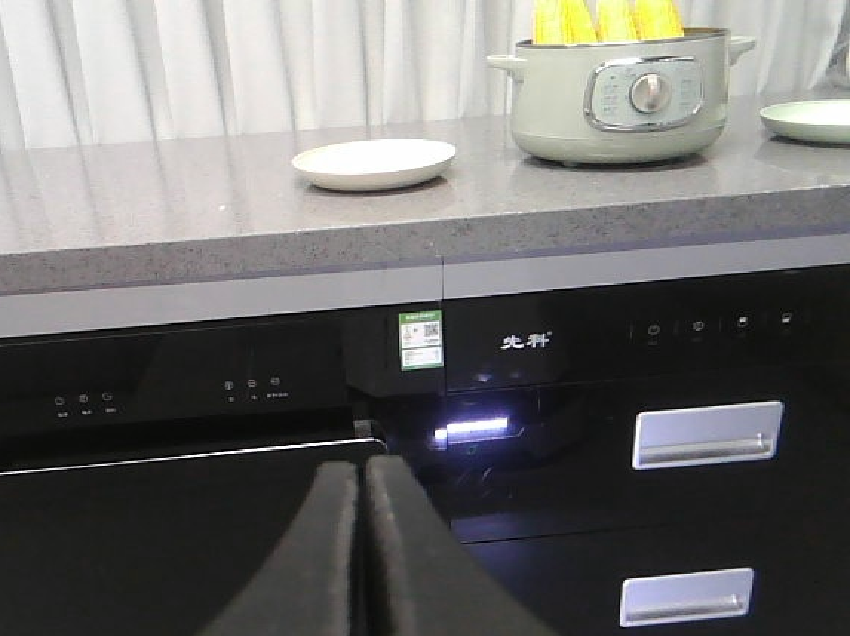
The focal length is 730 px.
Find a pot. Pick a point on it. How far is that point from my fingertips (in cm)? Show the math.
Where the fingertips would meet: at (358, 508), depth ≈ 12.0 cm
Pot: at (610, 103), depth ≈ 77.9 cm
Forward = object depth - fingertip depth = 77.9 - 12.0 = 65.9 cm
Right of the fingertips ≈ 26.8 cm
Down from the fingertips ≈ -26.6 cm
Straight-line distance = sqrt(forward^2 + right^2 + down^2) = sqrt(65.9^2 + 26.8^2 + (-26.6)^2) = 76.0 cm
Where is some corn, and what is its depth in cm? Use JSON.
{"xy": [617, 28], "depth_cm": 91.6}
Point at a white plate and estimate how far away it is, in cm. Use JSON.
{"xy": [782, 117], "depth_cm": 88.9}
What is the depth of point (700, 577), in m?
0.916
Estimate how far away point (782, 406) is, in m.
0.823
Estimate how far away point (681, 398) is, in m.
0.811
